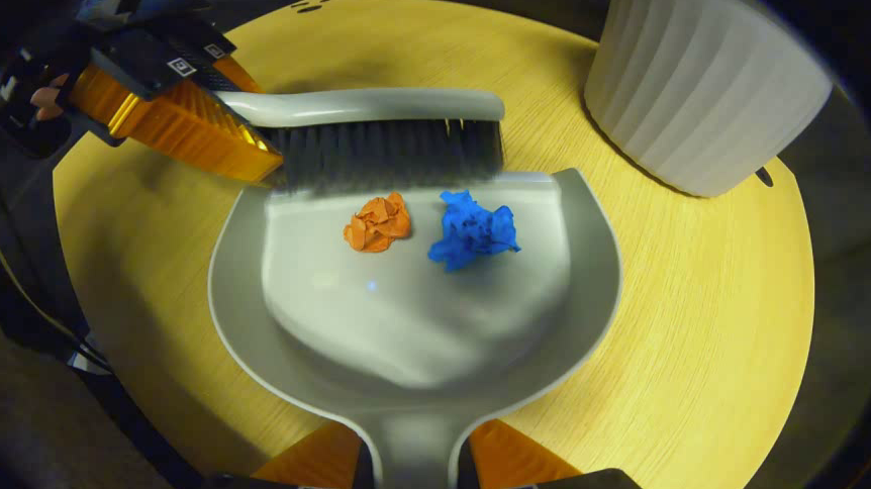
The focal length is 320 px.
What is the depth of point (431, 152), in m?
0.17
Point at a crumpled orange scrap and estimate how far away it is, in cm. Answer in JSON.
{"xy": [377, 222], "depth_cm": 18.6}
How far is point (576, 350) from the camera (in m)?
0.13
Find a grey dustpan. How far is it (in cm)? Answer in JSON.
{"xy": [411, 321], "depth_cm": 17.7}
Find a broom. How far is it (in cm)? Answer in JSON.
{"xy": [371, 135], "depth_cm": 16.4}
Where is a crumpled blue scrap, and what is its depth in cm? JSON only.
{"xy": [472, 229], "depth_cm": 17.9}
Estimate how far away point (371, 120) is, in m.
0.16
